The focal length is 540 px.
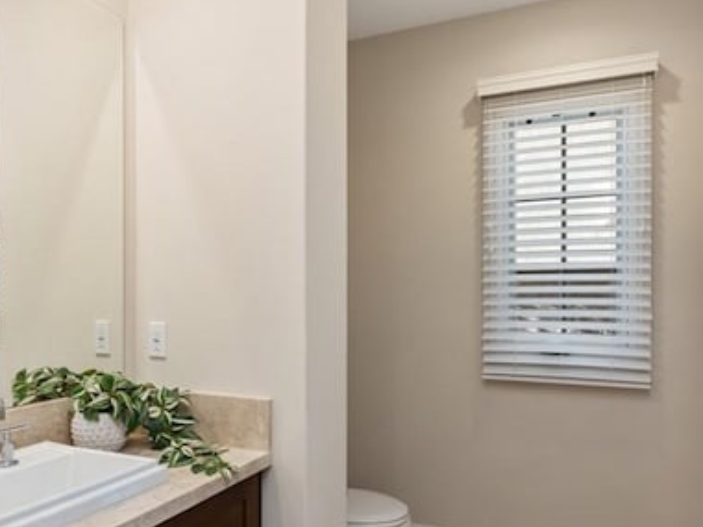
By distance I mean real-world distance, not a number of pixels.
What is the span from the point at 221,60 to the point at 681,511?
8.00 ft

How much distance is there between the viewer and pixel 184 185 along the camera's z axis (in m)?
1.76

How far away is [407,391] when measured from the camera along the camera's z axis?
2.65 meters

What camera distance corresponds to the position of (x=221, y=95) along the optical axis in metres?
1.71

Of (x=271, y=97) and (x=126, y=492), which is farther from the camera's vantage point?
(x=271, y=97)

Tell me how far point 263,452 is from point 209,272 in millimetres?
569

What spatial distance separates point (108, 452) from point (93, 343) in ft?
1.29

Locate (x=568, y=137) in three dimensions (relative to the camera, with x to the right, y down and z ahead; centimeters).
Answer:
(96, -55, 238)

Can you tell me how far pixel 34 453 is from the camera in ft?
4.78

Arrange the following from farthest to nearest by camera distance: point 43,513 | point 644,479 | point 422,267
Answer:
point 422,267
point 644,479
point 43,513

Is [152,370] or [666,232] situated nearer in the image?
[152,370]

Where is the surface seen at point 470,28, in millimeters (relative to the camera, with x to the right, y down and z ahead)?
(571, -1102, 2613)

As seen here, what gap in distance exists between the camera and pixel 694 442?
2087mm

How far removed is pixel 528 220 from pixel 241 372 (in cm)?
148

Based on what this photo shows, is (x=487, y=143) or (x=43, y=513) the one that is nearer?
(x=43, y=513)

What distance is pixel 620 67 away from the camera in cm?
226

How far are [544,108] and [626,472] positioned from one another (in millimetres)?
1630

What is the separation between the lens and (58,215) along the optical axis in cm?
174

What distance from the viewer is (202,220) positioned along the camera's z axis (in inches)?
67.6

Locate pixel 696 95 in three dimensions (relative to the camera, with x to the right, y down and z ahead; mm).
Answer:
(1400, -676, 2171)

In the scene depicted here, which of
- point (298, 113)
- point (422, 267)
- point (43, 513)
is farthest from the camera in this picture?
point (422, 267)

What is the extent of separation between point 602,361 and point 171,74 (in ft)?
6.54

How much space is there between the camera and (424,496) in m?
2.59
